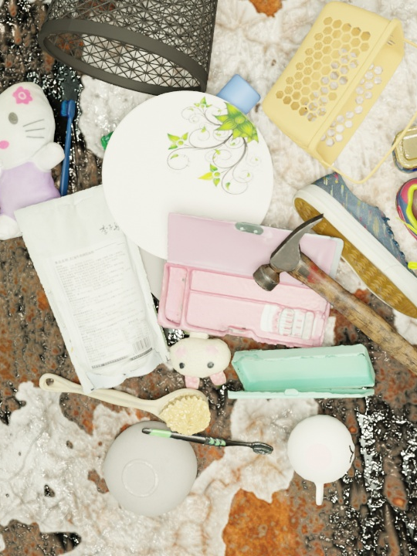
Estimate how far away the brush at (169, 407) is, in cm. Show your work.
Edges: (39, 386), (208, 404)
Real size across the view ≈ 24.5 cm
Size in pixels = √((208 − 39)² + (404 − 386)²) = 170 px
Focal length ≈ 710 px
Distance = focal length × real size ÷ size in pixels = 710 × 24.5 ÷ 170 = 102.3 cm
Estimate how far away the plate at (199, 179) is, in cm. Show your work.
Edges: (101, 175), (273, 175)
Real size across the view ≈ 23.3 cm
Size in pixels = 273 − 101 = 172 px
Distance = focal length × real size ÷ size in pixels = 710 × 23.3 ÷ 172 = 96.2 cm
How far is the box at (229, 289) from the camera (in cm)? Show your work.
Edges: (162, 280), (329, 304)
Real size across the view ≈ 22.8 cm
Size in pixels = √((329 − 162)² + (304 − 280)²) = 169 px
Distance = focal length × real size ÷ size in pixels = 710 × 22.8 ÷ 169 = 95.8 cm
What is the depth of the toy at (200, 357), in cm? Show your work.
Edges: (169, 359), (231, 359)
Real size across the view ≈ 8.7 cm
Size in pixels = 231 − 169 = 62 px
Distance = focal length × real size ÷ size in pixels = 710 × 8.7 ÷ 62 = 99.6 cm
